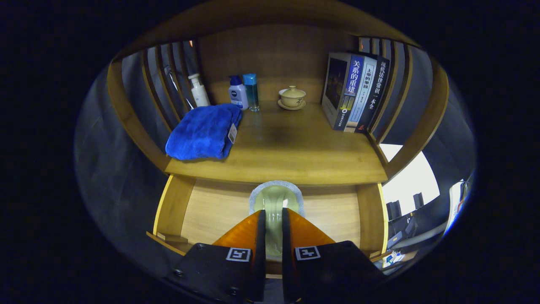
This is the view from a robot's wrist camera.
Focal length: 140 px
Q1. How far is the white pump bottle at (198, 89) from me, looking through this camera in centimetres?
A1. 33.6 centimetres

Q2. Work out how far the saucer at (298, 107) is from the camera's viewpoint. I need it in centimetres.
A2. 41.3 centimetres

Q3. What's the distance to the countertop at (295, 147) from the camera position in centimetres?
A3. 31.8 centimetres

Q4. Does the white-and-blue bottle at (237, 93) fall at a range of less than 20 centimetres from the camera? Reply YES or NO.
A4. NO

